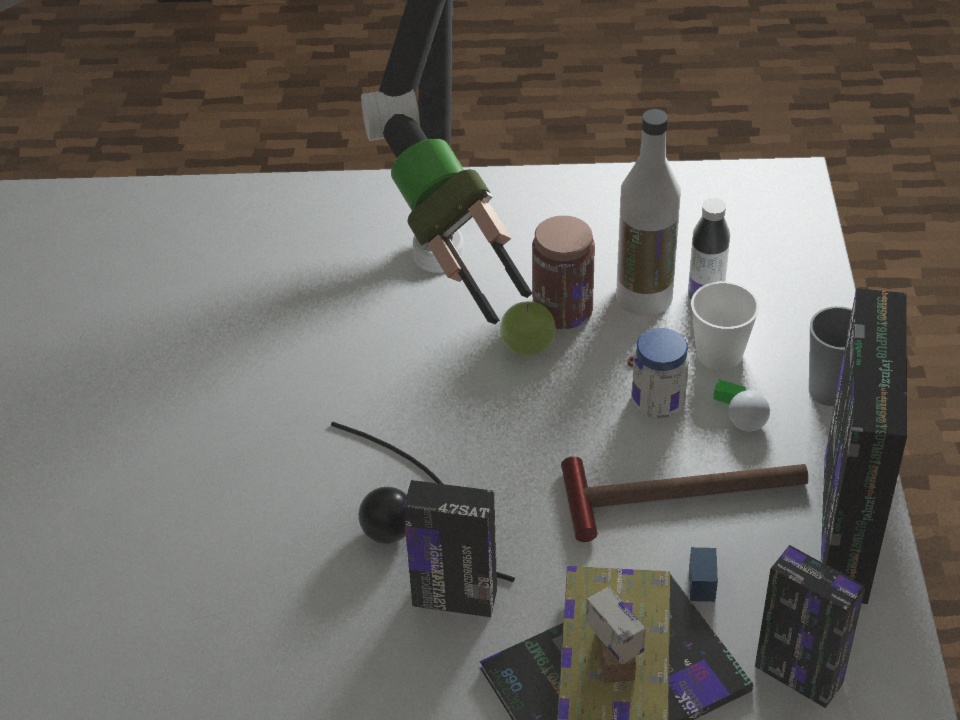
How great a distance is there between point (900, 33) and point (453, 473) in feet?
7.308

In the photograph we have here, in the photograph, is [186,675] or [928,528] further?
[928,528]

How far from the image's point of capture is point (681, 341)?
2.076m

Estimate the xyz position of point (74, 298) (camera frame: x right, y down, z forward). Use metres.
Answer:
(-0.548, -0.083, 2.303)

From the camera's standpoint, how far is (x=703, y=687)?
72.36 inches

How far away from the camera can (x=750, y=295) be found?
7.054 ft

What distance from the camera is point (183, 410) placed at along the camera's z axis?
84.87 inches

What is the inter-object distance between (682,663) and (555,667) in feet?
0.455

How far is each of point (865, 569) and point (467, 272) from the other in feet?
1.795

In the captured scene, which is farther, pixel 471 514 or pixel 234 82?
pixel 234 82

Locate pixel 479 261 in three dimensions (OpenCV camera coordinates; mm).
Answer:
(-1, -135, 2332)

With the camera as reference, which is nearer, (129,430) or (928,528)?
(129,430)

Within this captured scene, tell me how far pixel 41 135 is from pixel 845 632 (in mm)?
2478

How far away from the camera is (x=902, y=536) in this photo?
6.524 ft

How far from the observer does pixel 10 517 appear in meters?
2.043

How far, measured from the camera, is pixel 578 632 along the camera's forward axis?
185.3 centimetres

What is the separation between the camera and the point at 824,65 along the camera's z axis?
3792 millimetres

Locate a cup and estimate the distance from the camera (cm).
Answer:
(723, 323), 220.1 cm

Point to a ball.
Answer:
(749, 410)
